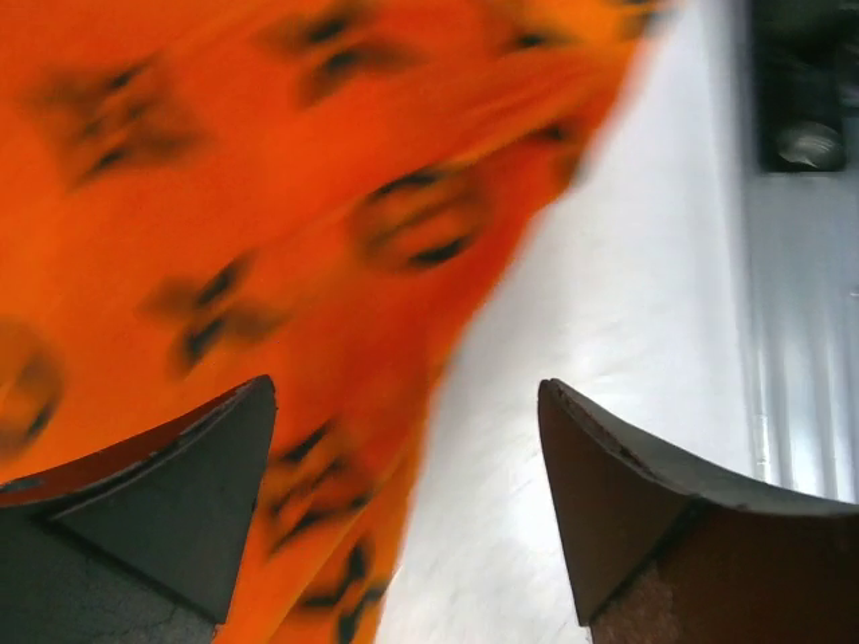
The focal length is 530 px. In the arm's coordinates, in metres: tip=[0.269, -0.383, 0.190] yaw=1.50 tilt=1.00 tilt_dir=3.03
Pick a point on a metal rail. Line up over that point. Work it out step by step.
Metal rail: pixel (805, 337)
Going straight down, the gripper lands at: (405, 389)
Gap right in the image ≈ 0.261 m
Gap up in the image ≈ 0.036 m
Image right, in the arm's axes = (cos(yaw), sin(yaw)) = (cos(1.50), sin(1.50)) = (0.071, 0.997)
Image up, in the arm's axes = (-sin(yaw), cos(yaw)) = (-0.997, 0.071)
Move = gap right × image right + gap up × image up = 0.261 × (0.071, 0.997) + 0.036 × (-0.997, 0.071) = (-0.017, 0.263) m
Target = tip + move = (0.269, -0.383) + (-0.017, 0.263) = (0.252, -0.120) m
Length of the move = √((-0.017)² + 0.263²) = 0.264 m
Lined up before moving (within 0.02 m)? 0.264 ≥ 0.02, so no
